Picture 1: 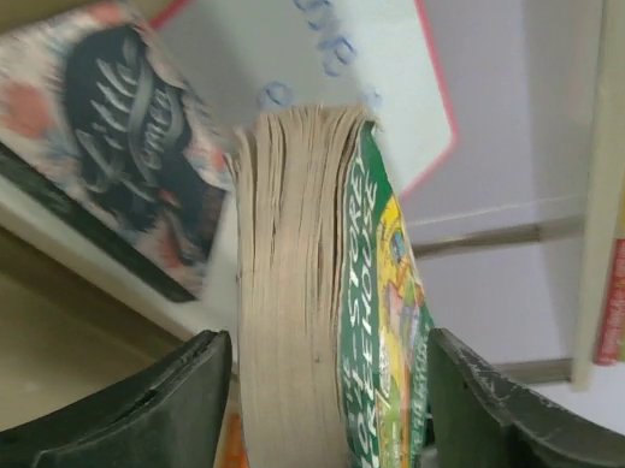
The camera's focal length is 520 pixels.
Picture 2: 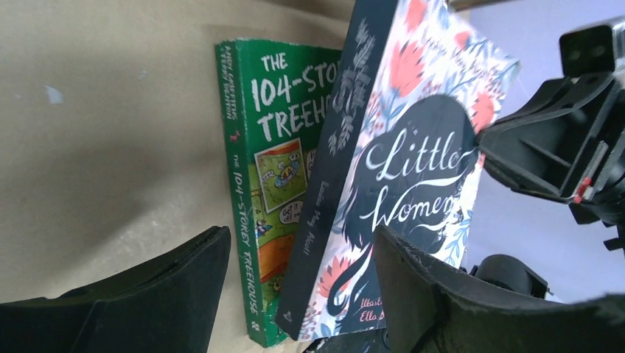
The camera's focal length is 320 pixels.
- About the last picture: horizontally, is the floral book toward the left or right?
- Right.
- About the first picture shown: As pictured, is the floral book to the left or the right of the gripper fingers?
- Left.
